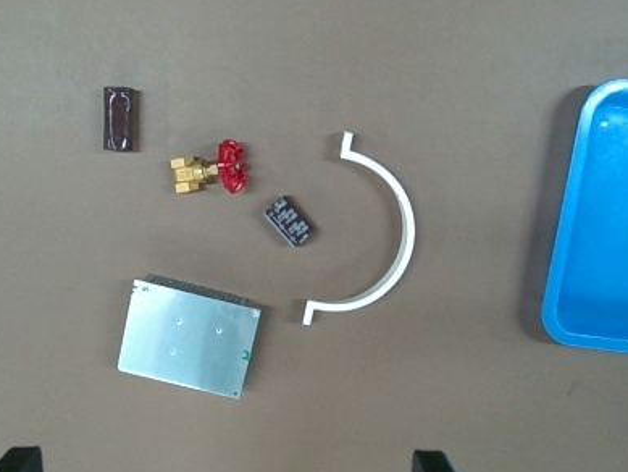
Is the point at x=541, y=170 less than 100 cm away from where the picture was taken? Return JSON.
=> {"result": true}
